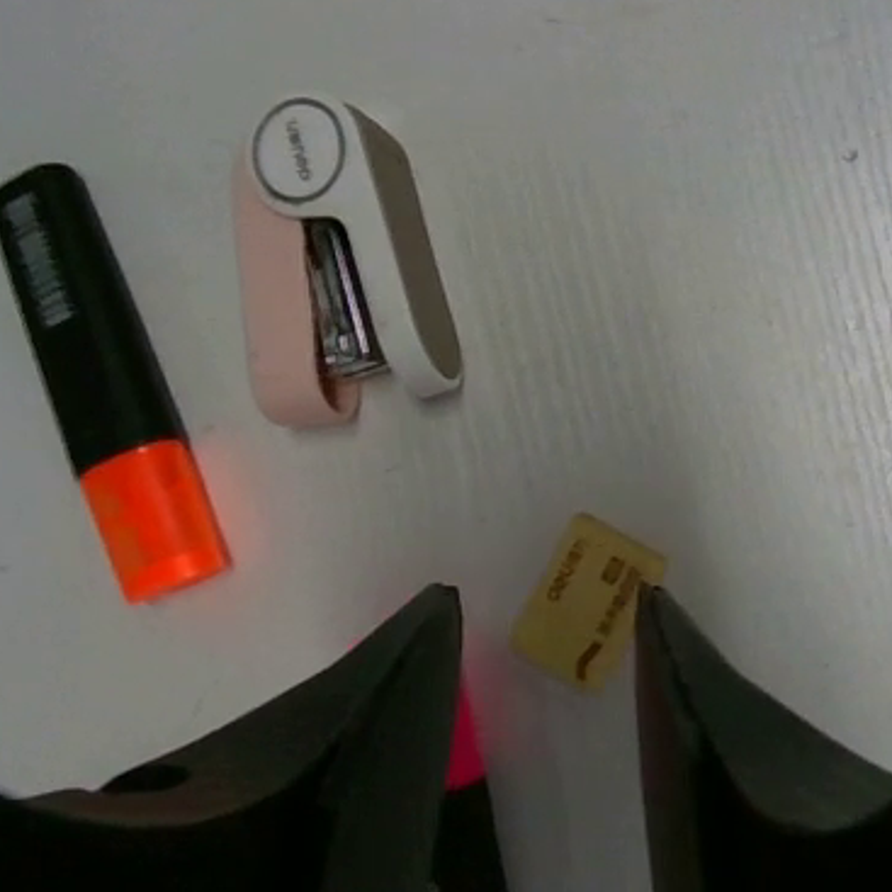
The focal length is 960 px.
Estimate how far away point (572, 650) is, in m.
0.202
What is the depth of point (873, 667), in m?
0.202
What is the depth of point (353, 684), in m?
0.101
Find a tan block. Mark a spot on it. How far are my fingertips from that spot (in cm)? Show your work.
Where the fingertips would meet: at (546, 609), depth ≈ 14.9 cm
Tan block: at (586, 601), depth ≈ 20.1 cm
Ahead = object depth − fingertip depth = 20.1 − 14.9 = 5.2 cm
Right of the fingertips ≈ 0.6 cm
Down from the fingertips ≈ 0.4 cm
Distance = √(ahead² + right² + down²) = √(5.2² + 0.6² + 0.4²) = 5.2 cm
